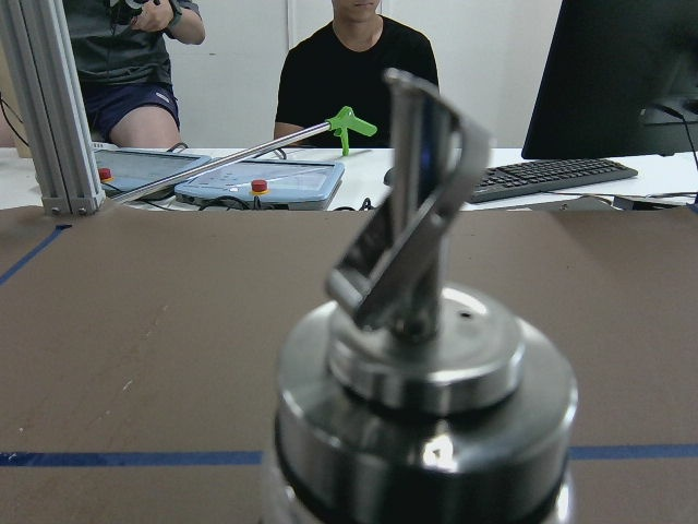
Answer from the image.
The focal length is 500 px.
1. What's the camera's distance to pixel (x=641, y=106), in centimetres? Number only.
75
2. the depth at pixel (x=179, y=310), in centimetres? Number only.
45
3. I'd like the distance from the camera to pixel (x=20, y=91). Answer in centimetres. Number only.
56
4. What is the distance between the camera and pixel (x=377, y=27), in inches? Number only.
57
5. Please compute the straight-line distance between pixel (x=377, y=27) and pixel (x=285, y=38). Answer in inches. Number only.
38
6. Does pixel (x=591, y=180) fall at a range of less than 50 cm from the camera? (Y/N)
N
